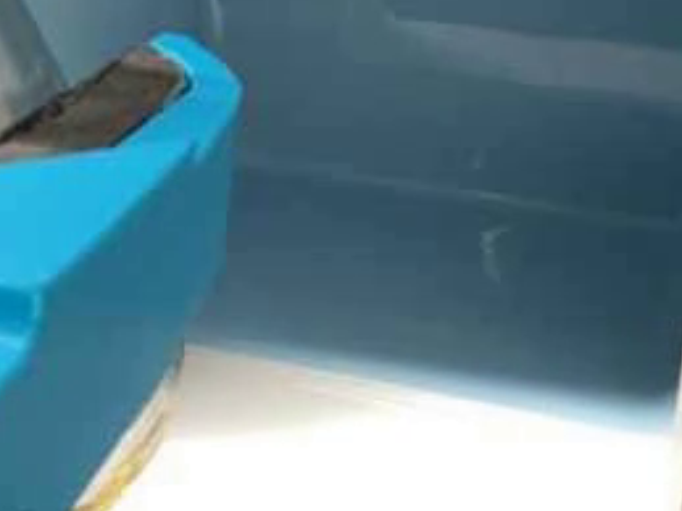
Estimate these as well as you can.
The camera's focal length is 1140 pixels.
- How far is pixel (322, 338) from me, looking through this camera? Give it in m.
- 0.379 m
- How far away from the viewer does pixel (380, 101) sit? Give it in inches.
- 17.6 in
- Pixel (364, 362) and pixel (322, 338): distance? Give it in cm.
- 1.9 cm
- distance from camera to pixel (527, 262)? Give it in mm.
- 414 mm
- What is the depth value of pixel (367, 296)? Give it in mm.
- 399 mm
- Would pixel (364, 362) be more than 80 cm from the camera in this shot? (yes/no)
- No
